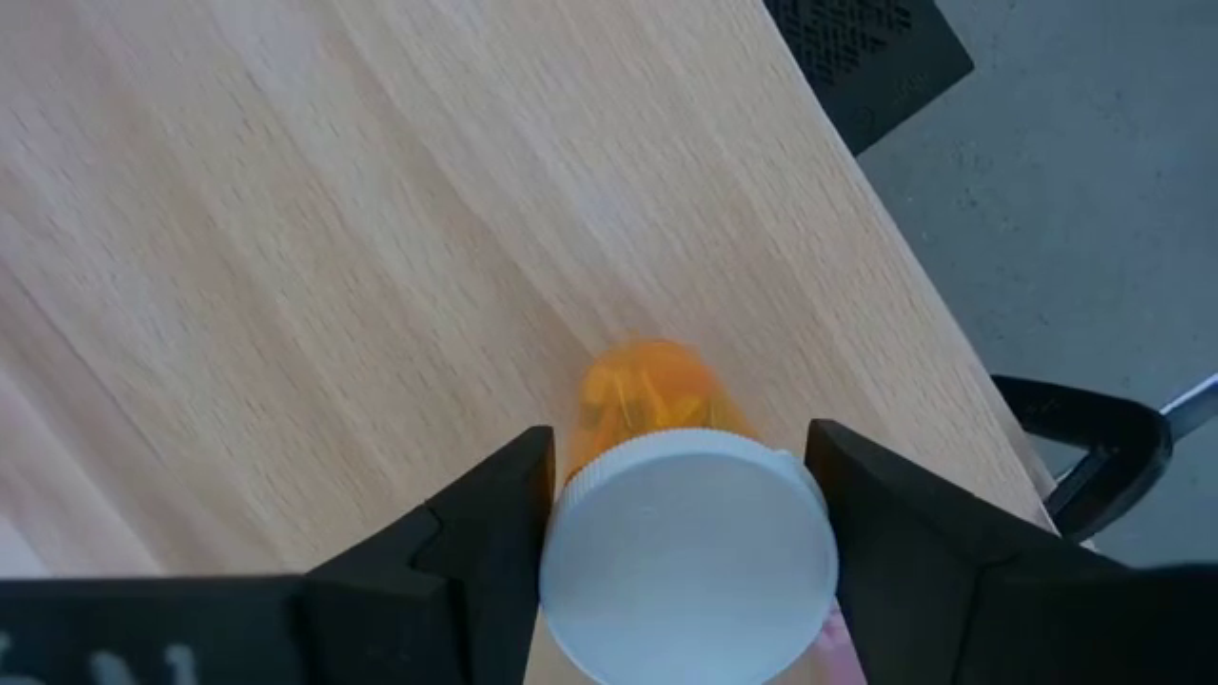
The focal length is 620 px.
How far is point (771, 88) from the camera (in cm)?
15.3
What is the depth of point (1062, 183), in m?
1.12
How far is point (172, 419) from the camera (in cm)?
15.3
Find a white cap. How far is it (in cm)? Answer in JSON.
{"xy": [691, 550], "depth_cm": 8.1}
